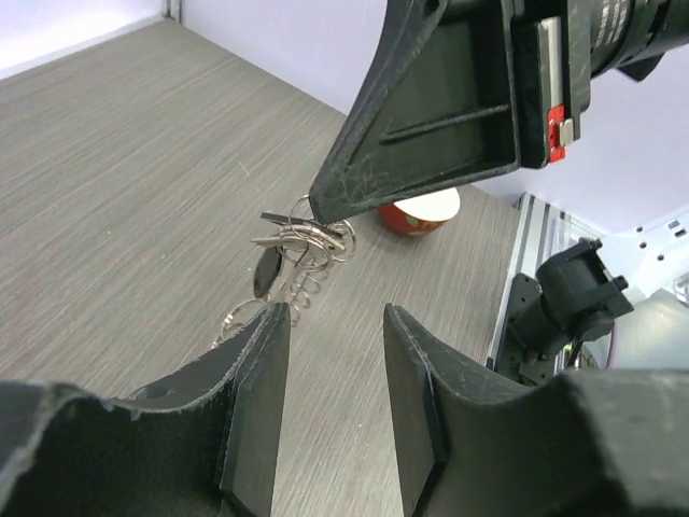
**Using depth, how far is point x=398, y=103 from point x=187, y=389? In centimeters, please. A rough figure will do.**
I'd say 12 cm.

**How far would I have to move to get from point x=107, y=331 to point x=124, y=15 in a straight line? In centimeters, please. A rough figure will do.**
Best guess: 57 cm.

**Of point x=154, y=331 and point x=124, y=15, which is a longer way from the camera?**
Point x=124, y=15.

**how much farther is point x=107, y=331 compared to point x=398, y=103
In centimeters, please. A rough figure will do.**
By about 23 cm.

